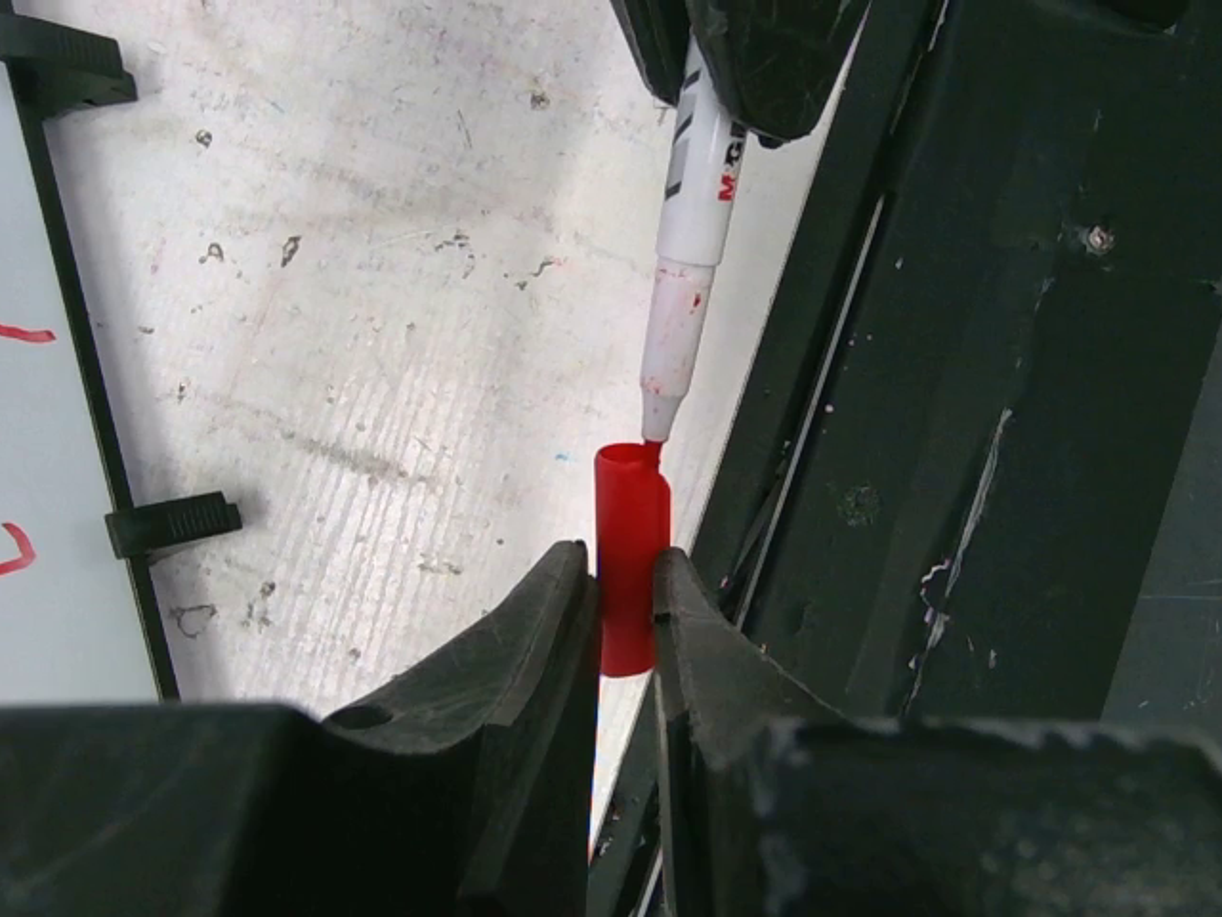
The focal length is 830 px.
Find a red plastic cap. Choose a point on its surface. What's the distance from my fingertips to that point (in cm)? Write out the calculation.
Where the fingertips would meet: at (621, 562), depth: about 14.9 cm
Red plastic cap: at (629, 486), depth: about 13.6 cm
Ahead = object depth - fingertip depth = 13.6 - 14.9 = -1.3 cm
Right of the fingertips: about 0.2 cm
Down from the fingertips: about -1.4 cm
Total distance = sqrt(ahead^2 + right^2 + down^2) = sqrt((-1.3)^2 + 0.2^2 + (-1.4)^2) = 1.9 cm
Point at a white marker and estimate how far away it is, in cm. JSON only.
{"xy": [707, 142], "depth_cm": 11.0}
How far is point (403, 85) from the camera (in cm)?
27.1
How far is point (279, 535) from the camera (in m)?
0.264
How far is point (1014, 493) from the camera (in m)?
0.293
